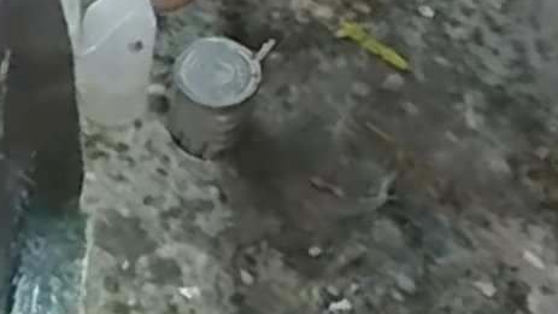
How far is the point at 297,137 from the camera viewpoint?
1182 mm

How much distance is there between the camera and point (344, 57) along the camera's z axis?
126.0cm

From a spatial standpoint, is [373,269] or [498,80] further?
[498,80]

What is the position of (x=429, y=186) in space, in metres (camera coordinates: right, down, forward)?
(0.172, 0.033, 1.154)

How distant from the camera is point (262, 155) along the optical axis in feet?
3.791

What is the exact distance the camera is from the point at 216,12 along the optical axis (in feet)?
4.215

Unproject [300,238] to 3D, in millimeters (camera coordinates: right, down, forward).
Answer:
(23, 91, 1103)

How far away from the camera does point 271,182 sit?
1136 mm

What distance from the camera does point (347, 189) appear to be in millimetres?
1143

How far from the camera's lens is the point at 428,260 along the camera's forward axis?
1.102m

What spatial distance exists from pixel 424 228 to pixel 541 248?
0.432ft

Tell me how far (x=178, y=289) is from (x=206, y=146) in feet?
0.574

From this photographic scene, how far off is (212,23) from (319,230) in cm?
33.9

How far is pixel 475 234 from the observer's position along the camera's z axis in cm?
112.6

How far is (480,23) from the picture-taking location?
1318mm

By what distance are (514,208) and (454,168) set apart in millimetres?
78

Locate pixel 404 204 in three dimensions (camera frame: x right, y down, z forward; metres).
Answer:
(0.141, 0.053, 1.135)

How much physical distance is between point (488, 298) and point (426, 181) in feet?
0.494

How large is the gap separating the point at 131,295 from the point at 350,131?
342 millimetres

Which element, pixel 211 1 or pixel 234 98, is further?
pixel 211 1

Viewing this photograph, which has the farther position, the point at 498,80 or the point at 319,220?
the point at 498,80
